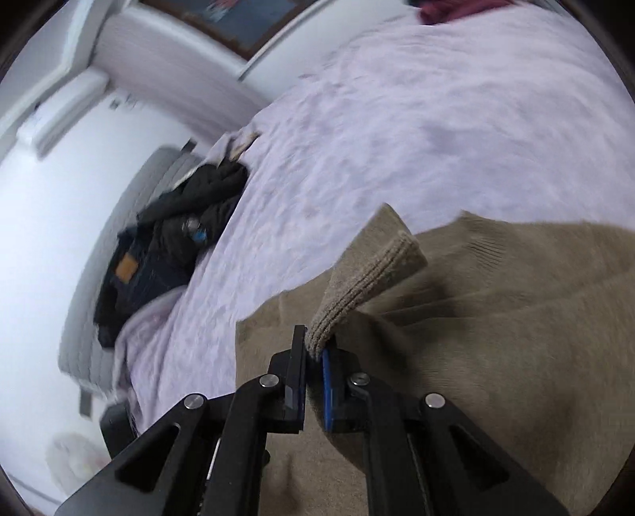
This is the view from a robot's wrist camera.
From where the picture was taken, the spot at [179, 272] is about 69.2 centimetres away.
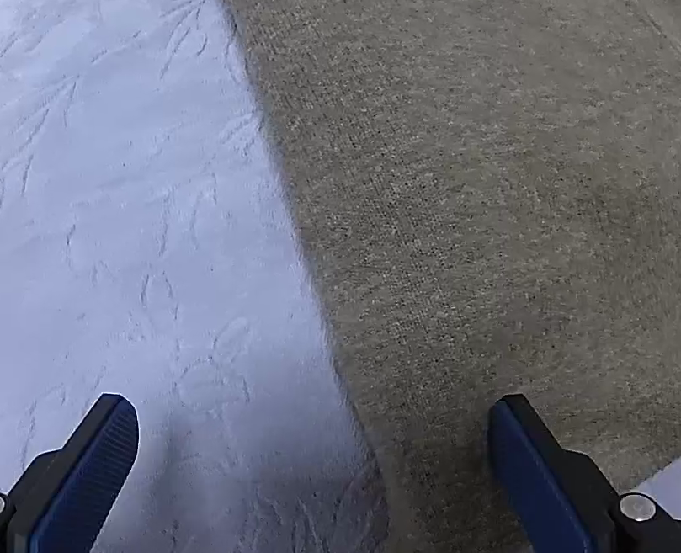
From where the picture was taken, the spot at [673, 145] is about 15.2 centimetres away.
